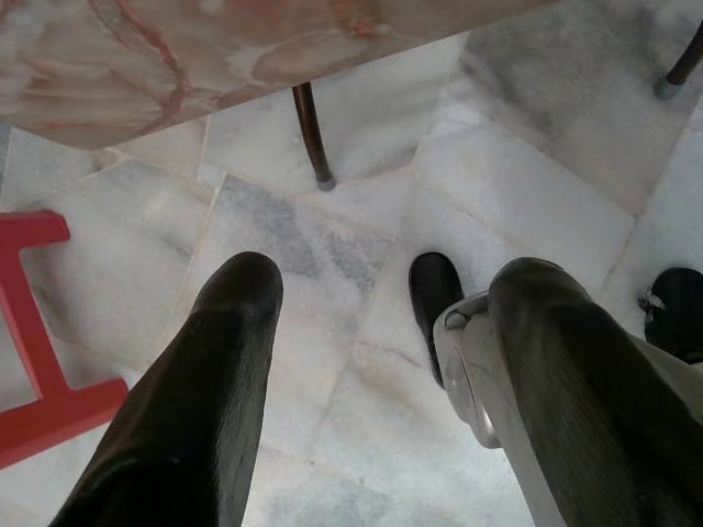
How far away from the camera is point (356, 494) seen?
0.66 metres

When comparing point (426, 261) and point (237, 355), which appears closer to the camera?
point (237, 355)

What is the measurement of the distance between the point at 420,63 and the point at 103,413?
2.206 feet

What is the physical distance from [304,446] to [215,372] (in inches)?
25.64

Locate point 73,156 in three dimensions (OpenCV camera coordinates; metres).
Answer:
(-0.431, -0.166, 0.676)

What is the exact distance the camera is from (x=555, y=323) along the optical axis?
0.08m

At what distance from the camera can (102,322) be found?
68.4 centimetres

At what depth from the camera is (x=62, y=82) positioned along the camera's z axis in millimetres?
310

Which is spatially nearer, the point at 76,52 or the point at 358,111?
the point at 76,52

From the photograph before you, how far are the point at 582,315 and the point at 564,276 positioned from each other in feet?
0.06

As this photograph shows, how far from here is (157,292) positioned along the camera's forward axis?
0.67 metres

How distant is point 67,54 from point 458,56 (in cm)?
49.3

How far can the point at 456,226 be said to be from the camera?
0.62 metres

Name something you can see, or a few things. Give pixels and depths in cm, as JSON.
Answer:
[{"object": "red stool", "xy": [40, 385], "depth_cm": 56.1}]

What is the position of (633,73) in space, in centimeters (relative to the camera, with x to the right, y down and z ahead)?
(37.9, -25.9, 59.5)

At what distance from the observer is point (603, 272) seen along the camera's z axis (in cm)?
60.6

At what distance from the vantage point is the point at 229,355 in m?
0.07
